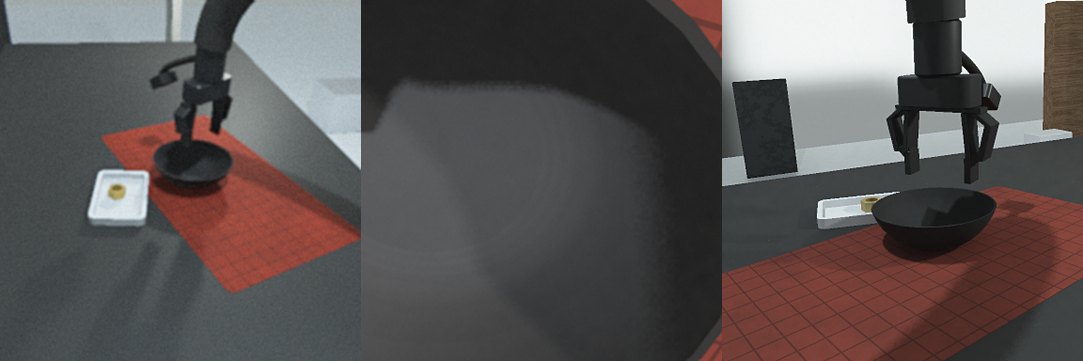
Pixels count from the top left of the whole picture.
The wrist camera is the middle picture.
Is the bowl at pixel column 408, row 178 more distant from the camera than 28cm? No.
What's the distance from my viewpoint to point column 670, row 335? The photo places point column 670, row 335 at a depth of 18.5cm.
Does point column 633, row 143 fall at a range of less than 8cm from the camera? No.
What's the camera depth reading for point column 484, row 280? Looking through the camera, point column 484, row 280 is about 21.6cm away.
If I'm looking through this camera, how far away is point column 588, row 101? The depth of point column 588, row 101 is 17.8cm.
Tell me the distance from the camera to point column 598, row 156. The depth of point column 598, row 156 is 18.9cm.
